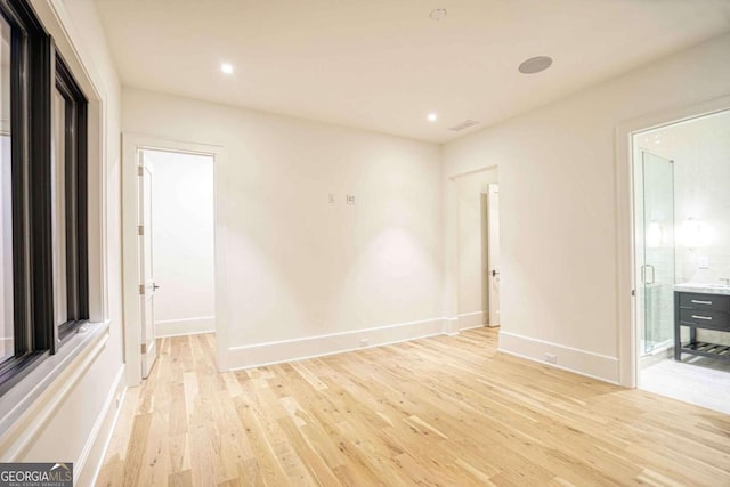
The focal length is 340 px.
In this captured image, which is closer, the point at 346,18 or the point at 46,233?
the point at 46,233

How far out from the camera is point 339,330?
176 inches

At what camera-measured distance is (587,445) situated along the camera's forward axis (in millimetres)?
2293

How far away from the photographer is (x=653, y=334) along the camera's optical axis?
3.99m

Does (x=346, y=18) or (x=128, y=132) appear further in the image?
(x=128, y=132)

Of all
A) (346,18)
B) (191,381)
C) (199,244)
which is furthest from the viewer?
(199,244)

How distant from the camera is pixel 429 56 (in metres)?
2.88

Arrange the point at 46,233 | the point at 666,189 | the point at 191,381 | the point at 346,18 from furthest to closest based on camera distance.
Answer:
the point at 666,189 → the point at 191,381 → the point at 346,18 → the point at 46,233

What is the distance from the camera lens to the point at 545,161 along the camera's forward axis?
387 cm

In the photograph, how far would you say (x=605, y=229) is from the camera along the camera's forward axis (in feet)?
11.0

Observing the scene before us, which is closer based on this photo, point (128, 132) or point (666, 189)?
point (128, 132)

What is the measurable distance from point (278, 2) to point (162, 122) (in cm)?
202

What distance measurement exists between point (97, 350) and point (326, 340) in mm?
2568

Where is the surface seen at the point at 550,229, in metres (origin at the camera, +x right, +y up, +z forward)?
(2.09, 0.15, 3.84)

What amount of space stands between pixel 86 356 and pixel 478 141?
470cm

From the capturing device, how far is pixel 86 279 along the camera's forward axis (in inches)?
92.7

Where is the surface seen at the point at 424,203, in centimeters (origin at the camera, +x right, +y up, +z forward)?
(92, 61, 524)

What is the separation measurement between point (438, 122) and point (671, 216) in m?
3.07

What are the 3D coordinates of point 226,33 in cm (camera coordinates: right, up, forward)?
(-104, 157, 256)

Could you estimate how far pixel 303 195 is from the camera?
4.26 meters

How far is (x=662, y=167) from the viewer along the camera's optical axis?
4055 mm

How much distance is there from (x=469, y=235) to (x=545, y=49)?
321cm

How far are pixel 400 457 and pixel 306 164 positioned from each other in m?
3.31
